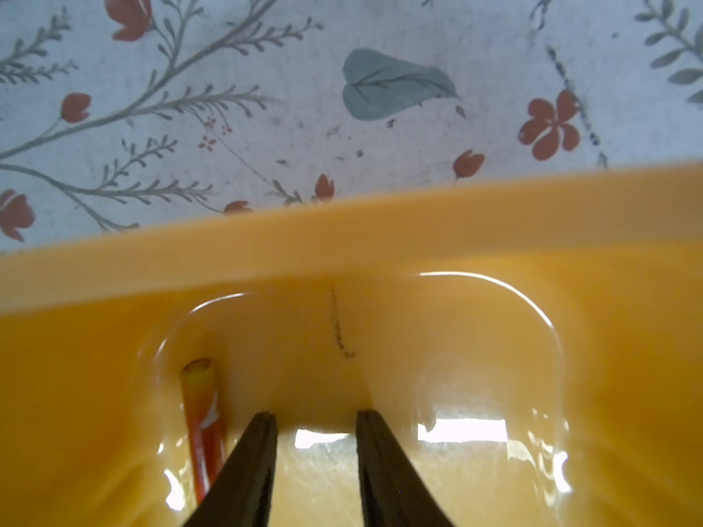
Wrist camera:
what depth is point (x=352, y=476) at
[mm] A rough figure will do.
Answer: About 98 mm from the camera.
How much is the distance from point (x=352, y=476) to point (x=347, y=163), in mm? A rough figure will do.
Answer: About 93 mm.
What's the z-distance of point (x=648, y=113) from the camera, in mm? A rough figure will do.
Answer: 88 mm or so.
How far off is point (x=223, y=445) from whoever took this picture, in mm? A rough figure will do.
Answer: Approximately 94 mm.
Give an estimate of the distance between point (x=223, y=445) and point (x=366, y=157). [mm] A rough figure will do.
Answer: That's roughly 98 mm.
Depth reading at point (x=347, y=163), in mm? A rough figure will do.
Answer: 88 mm.
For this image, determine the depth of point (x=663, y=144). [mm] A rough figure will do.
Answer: I'd say 89 mm.
